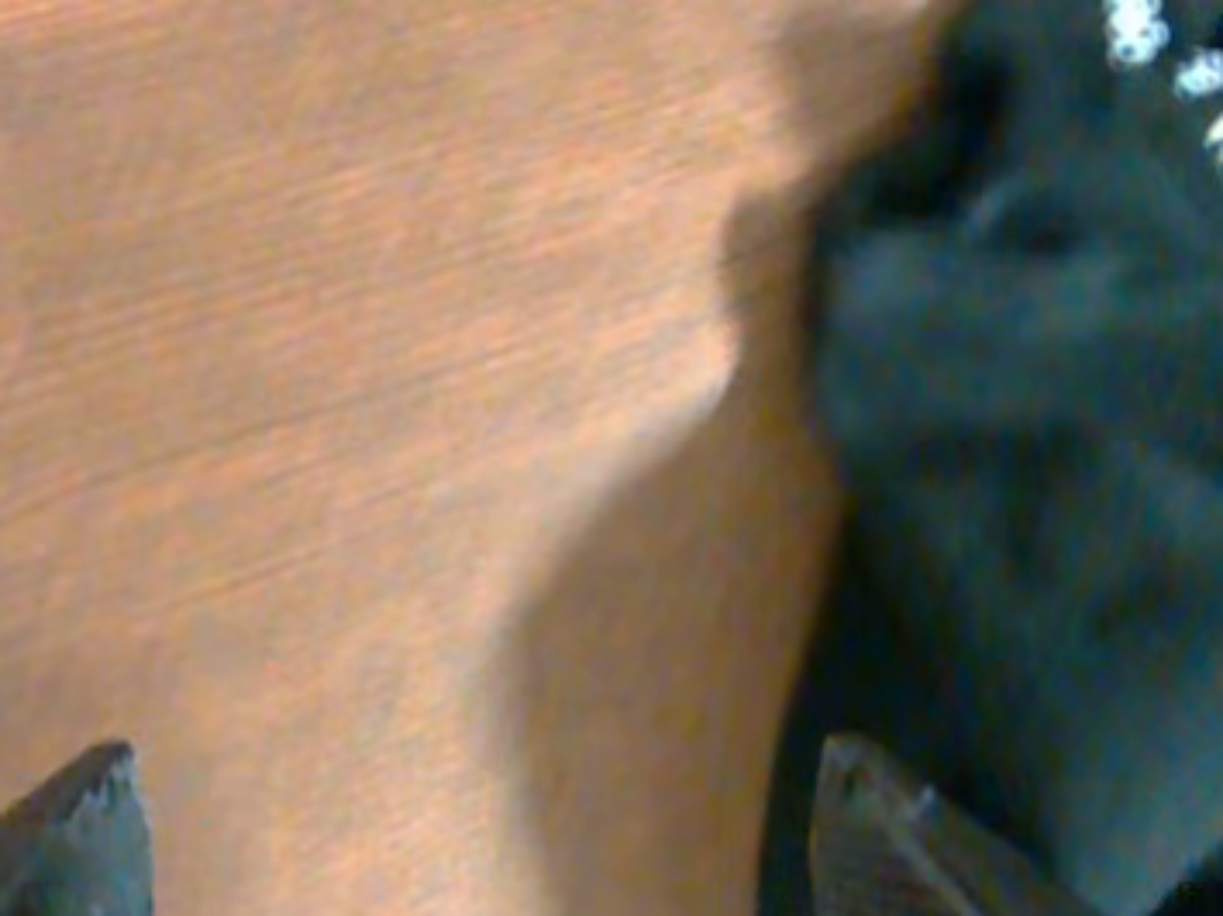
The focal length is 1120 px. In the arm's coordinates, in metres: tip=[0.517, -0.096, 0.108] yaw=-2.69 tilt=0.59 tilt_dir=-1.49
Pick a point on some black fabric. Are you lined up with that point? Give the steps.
Black fabric: pixel (1200, 294)
Going straight down, the gripper lands at: (338, 637)
Error right in the image ~ 0.186 m
Error up in the image ~ 0.072 m
Image right, in the arm's axes = (cos(yaw), sin(yaw)) = (cos(-2.69), sin(-2.69)) = (-0.900, -0.436)
Image up, in the arm's axes = (-sin(yaw), cos(yaw)) = (0.436, -0.900)
Move = error right * image right + error up * image up = 0.186 * (-0.900, -0.436) + 0.072 * (0.436, -0.900) = (-0.136, -0.146) m
Goal = tip + move = (0.517, -0.096) + (-0.136, -0.146) = (0.381, -0.242) m
Length of the move = sqrt((-0.136)**2 + (-0.146)**2) = 0.200 m
Lined up (within 0.02 m)? 0.200 >= 0.02, so no
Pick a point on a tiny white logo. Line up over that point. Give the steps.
Tiny white logo: pixel (1142, 36)
Going straight down, the gripper lands at: (338, 637)
Error right in the image ~ 0.169 m
Error up in the image ~ 0.127 m
Image right, in the arm's axes = (cos(yaw), sin(yaw)) = (cos(-2.69), sin(-2.69)) = (-0.900, -0.436)
Image up, in the arm's axes = (-sin(yaw), cos(yaw)) = (0.436, -0.900)
Move = error right * image right + error up * image up = 0.169 * (-0.900, -0.436) + 0.127 * (0.436, -0.900) = (-0.097, -0.188) m
Goal = tip + move = (0.517, -0.096) + (-0.097, -0.188) = (0.420, -0.284) m
Length of the move = sqrt((-0.097)**2 + (-0.188)**2) = 0.212 m
Lined up to begin with (within 0.02 m)? 0.212 >= 0.02, so no
